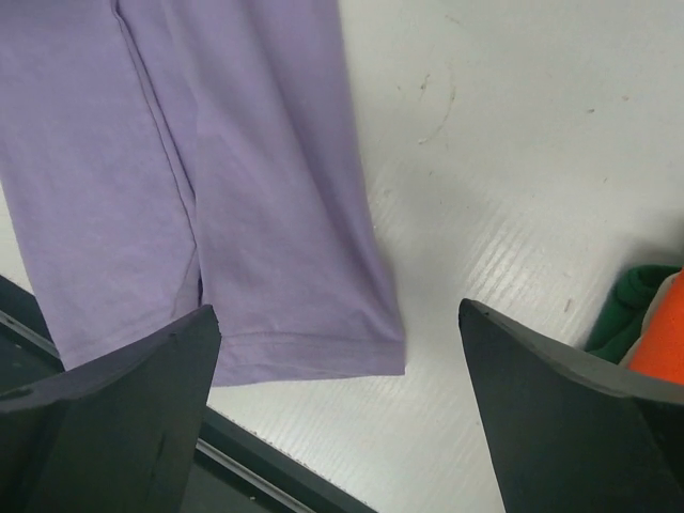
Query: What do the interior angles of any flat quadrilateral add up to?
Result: 360 degrees
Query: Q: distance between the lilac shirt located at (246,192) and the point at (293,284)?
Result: 60 millimeters.
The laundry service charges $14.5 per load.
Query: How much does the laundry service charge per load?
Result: The laundry service charges $14.5 per load.
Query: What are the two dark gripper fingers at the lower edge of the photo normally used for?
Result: They are normally used for grasping and holding objects.
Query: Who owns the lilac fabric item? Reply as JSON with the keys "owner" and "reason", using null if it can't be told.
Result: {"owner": null, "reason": "The photo can't show who owns it."}
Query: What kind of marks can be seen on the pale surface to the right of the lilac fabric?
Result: The pale surface has small dark specks and faint scuff marks.
